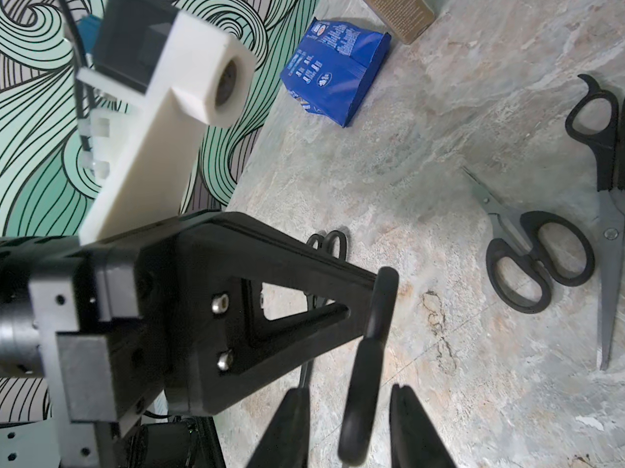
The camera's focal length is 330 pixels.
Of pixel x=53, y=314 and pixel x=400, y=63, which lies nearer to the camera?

pixel x=53, y=314

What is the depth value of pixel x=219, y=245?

129 millimeters

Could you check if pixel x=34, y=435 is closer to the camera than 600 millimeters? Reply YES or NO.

YES

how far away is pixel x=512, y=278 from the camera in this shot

203 millimeters

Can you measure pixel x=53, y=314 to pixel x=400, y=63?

341 millimeters

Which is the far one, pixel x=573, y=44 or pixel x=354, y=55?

pixel x=354, y=55

